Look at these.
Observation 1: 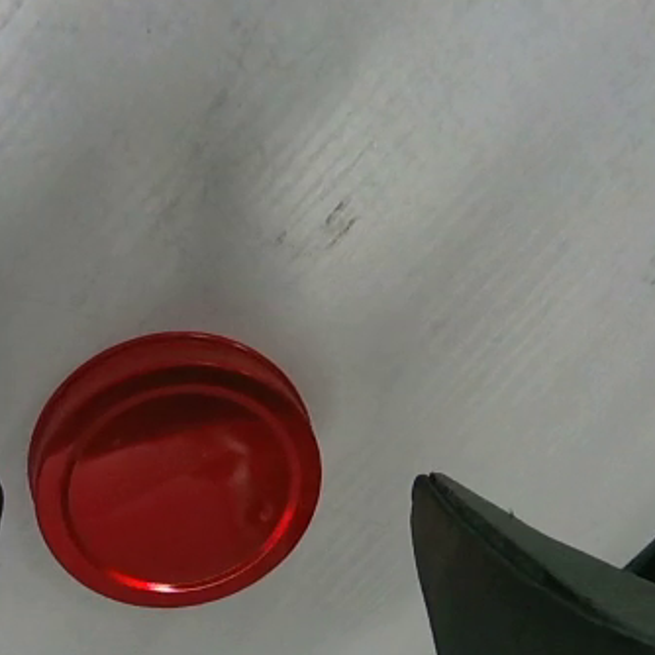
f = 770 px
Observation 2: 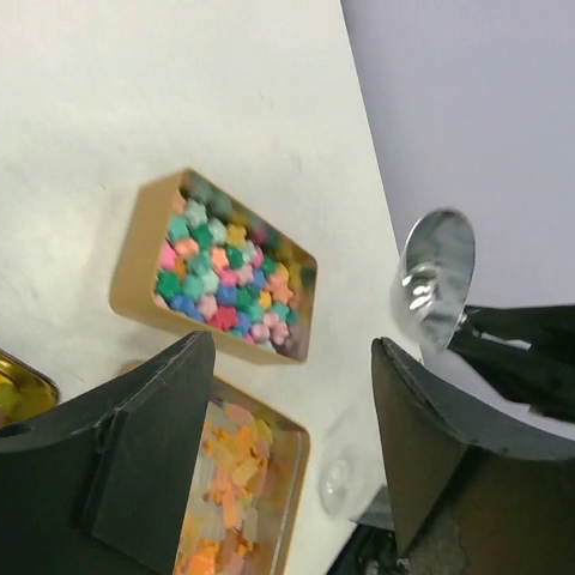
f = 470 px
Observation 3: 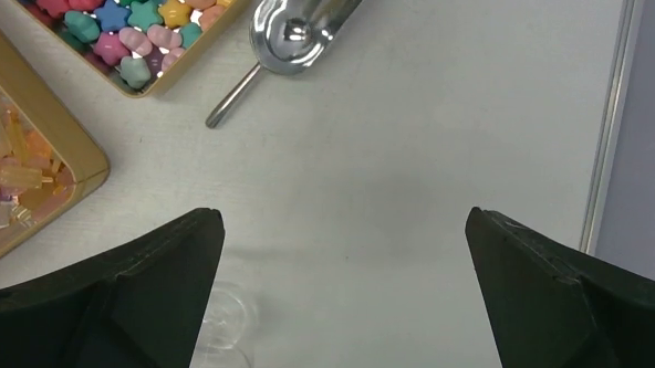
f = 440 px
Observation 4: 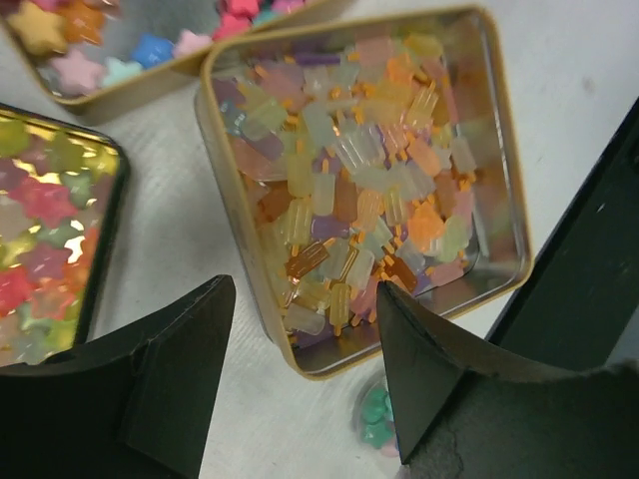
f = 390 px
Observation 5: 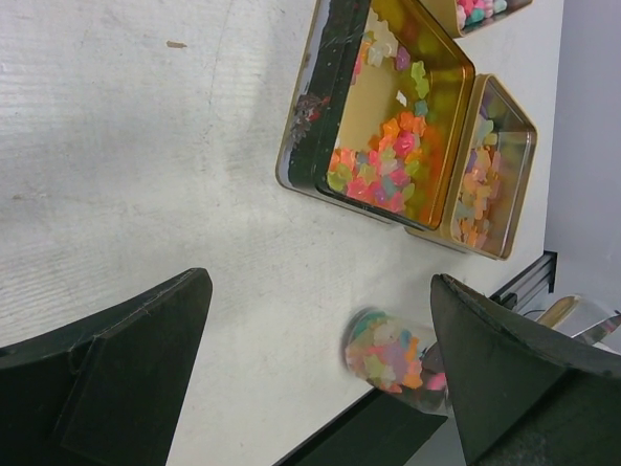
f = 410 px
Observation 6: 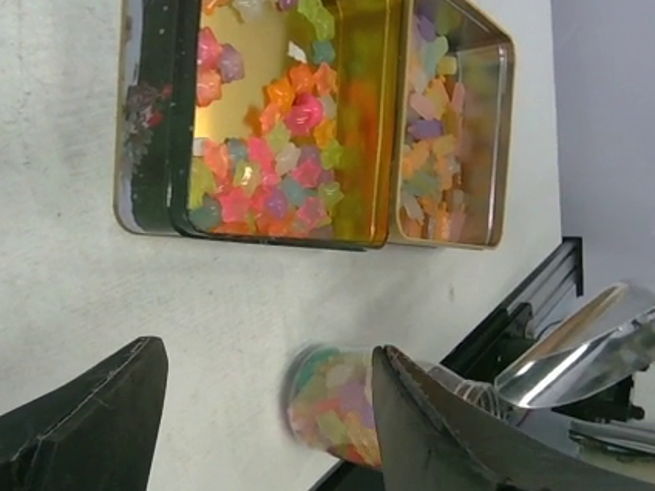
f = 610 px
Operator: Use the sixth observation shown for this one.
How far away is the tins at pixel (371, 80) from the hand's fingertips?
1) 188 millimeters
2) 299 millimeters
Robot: 2
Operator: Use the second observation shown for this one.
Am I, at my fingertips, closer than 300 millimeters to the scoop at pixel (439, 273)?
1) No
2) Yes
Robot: 2
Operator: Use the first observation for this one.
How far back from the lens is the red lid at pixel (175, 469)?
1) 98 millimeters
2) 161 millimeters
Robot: 2
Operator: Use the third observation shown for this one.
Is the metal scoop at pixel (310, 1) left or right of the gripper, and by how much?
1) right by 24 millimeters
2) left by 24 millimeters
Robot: 2
